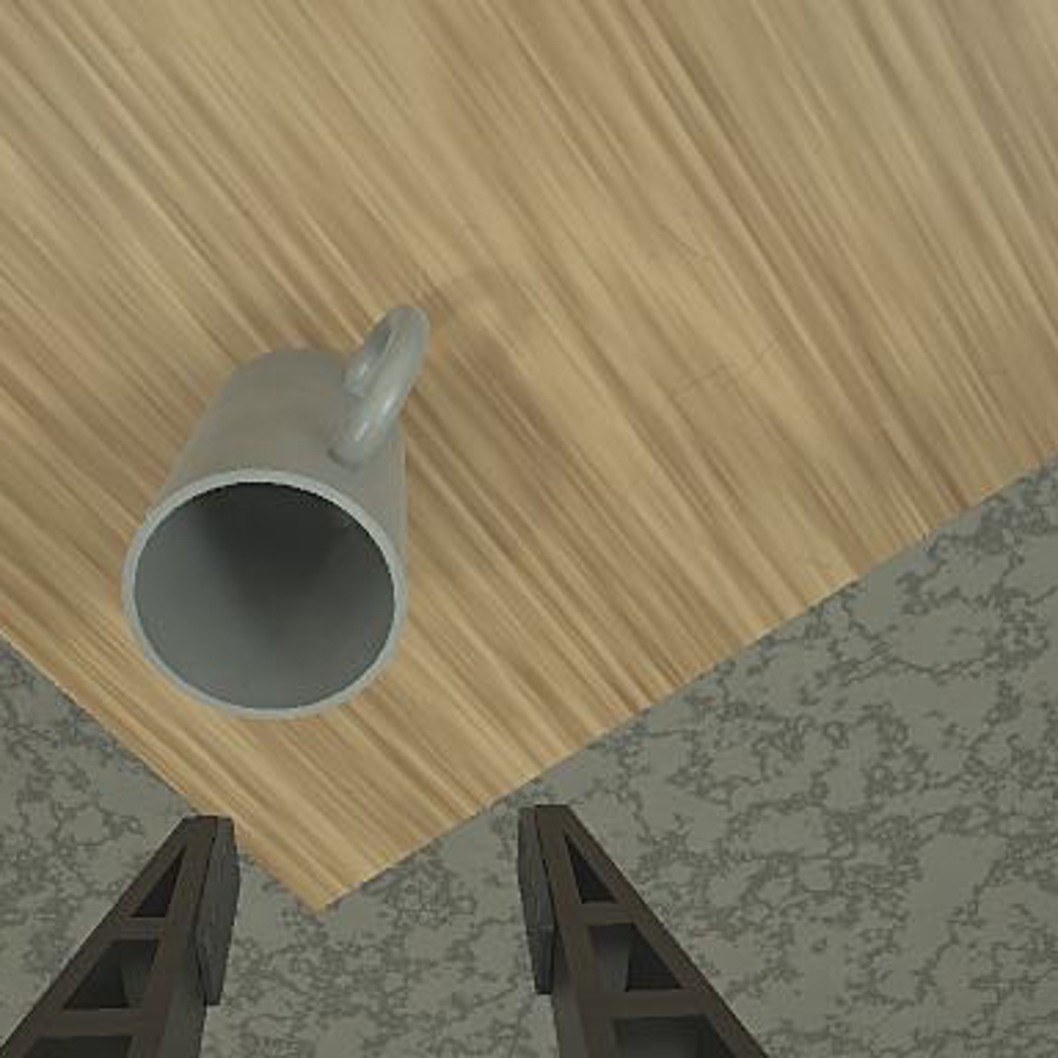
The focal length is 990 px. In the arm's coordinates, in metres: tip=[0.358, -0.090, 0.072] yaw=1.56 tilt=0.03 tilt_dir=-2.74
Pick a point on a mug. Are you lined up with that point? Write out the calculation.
Mug: pixel (276, 555)
Going straight down, the gripper lands at: (386, 538)
Error right in the image ≈ -0.039 m
Error up in the image ≈ -0.047 m
Image right, in the arm's axes = (cos(yaw), sin(yaw)) = (cos(1.56), sin(1.56)) = (0.011, 1.000)
Image up, in the arm's axes = (-sin(yaw), cos(yaw)) = (-1.000, 0.011)
Move = error right × image right + error up × image up = -0.039 × (0.011, 1.000) + (-0.047) × (-1.000, 0.011) = (0.047, -0.040) m
New position = tip + move = (0.358, -0.090) + (0.047, -0.040) = (0.405, -0.130) m
Distance to move = √(0.047² + (-0.040)²) = 0.062 m
Lined up (within 0.02 m)? 0.062 ≥ 0.02, so no
